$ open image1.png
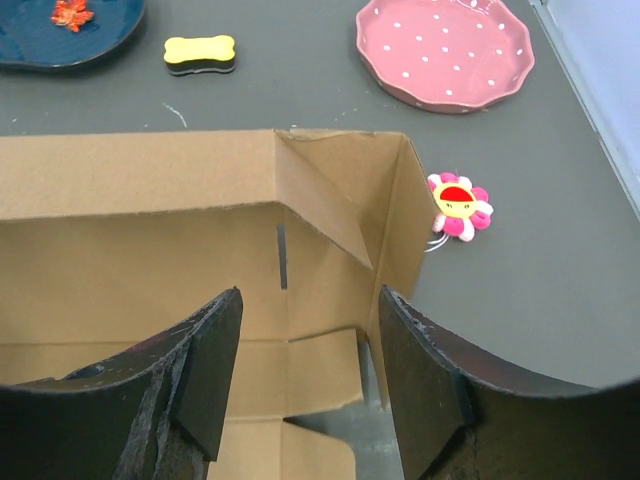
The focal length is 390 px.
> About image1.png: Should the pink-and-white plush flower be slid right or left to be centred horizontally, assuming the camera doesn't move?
left
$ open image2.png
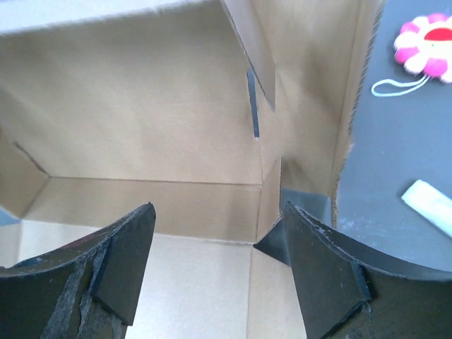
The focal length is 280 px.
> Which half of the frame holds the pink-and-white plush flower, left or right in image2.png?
right
